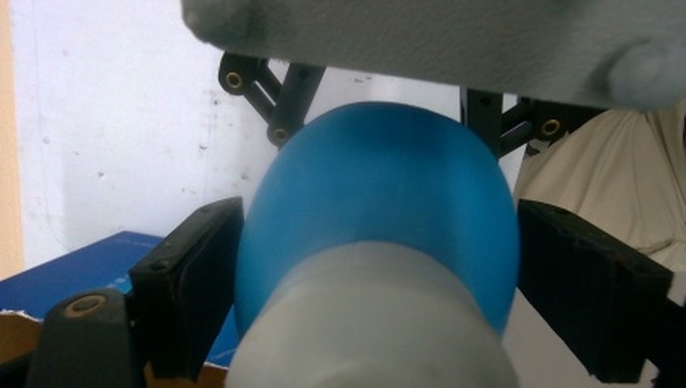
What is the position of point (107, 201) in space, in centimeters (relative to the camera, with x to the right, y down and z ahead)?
(-24.9, 0.8, 37.0)

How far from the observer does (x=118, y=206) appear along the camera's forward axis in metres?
0.370

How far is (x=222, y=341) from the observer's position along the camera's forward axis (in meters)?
0.230

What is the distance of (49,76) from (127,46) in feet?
0.296

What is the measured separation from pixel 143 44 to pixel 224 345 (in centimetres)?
28.5

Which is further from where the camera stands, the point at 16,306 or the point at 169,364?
the point at 16,306

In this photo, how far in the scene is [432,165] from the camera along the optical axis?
74mm

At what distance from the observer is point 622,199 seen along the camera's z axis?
0.403 metres

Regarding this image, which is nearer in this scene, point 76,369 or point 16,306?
point 76,369

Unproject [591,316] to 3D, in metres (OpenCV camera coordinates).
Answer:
(0.053, 0.026, 0.074)

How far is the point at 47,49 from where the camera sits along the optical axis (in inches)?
13.38

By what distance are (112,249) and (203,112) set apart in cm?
15.5

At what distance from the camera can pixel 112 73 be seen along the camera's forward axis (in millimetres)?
339

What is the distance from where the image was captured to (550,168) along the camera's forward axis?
43.2cm

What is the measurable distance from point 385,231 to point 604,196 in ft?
1.495

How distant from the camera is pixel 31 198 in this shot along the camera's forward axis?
0.378m

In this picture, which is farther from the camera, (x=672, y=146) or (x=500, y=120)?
(x=672, y=146)
